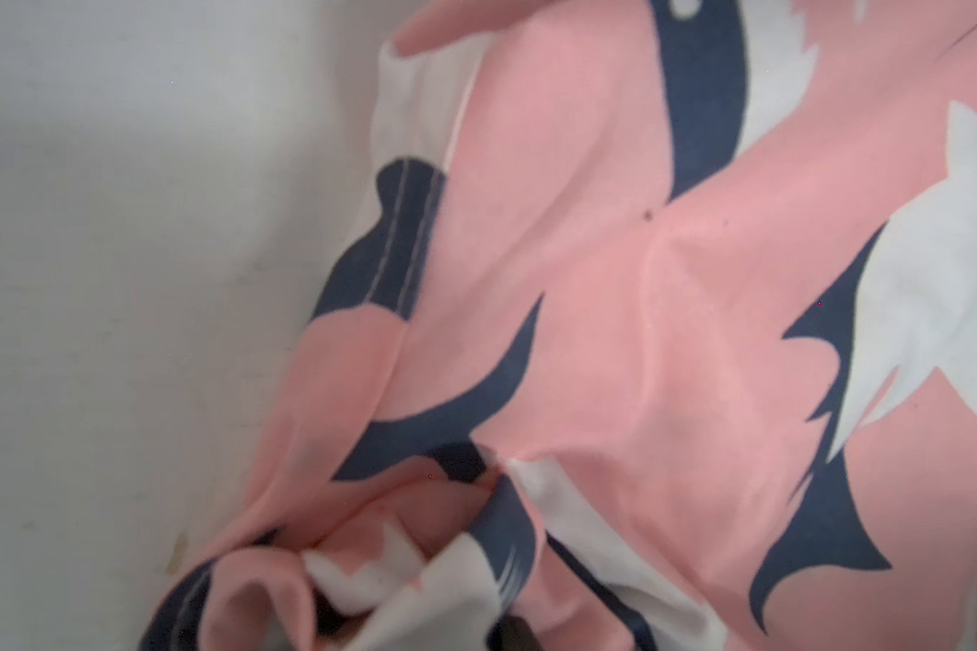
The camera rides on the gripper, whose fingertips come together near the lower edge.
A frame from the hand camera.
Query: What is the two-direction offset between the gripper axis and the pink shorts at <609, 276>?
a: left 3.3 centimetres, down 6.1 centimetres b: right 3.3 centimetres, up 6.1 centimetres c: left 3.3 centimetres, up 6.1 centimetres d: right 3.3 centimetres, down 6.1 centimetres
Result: b
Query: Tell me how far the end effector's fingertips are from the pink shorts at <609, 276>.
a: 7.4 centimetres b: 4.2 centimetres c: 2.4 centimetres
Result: a
